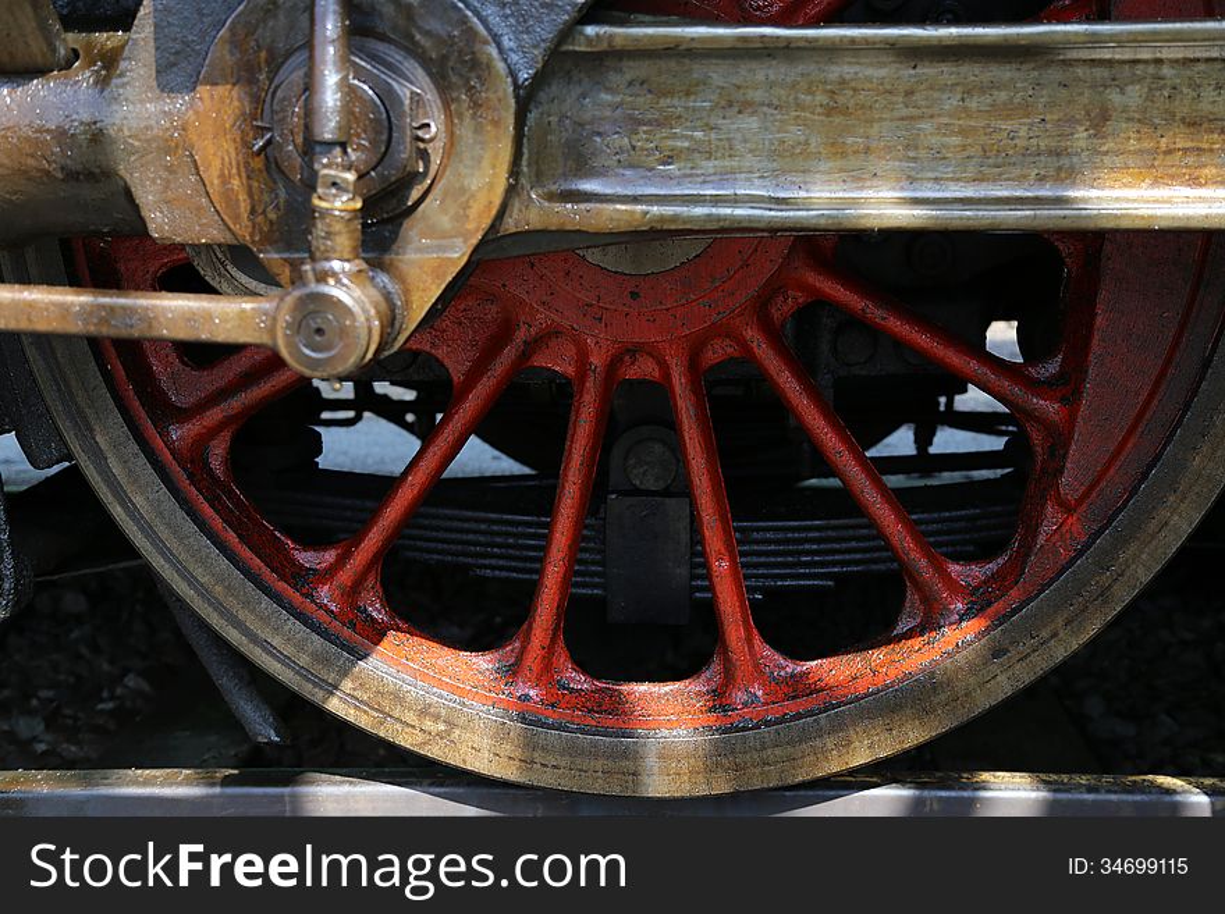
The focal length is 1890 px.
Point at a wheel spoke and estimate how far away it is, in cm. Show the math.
Pixel: (565, 525)
Edges: (532, 686), (599, 363)
Size in the image = sqrt((599 - 532)**2 + (686 - 363)**2) = 330 px
Physical size ~ 40.0 cm
Depth = focal length * physical size / size in the image = 1890 * 40.0 / 330 = 229.1 cm
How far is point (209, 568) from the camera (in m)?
2.236
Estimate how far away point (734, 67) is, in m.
1.875
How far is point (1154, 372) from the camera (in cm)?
215.3
